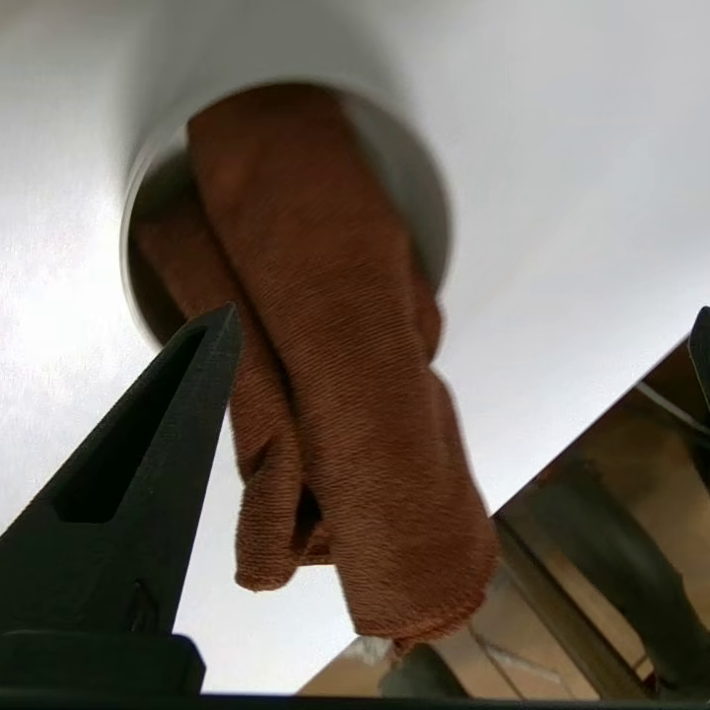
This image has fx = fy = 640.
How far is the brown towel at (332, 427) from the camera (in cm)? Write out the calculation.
Real size ≈ 17.8 cm
Edges: (235, 96), (395, 638)
Apparent size = √((395 − 235)² + (638 − 96)²) = 565 px
Distance from the camera = focal length × real size / apparent size = 640 × 17.8 / 565 = 20.2 cm
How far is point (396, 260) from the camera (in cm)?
21.1
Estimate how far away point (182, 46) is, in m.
0.232
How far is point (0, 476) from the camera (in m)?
0.260
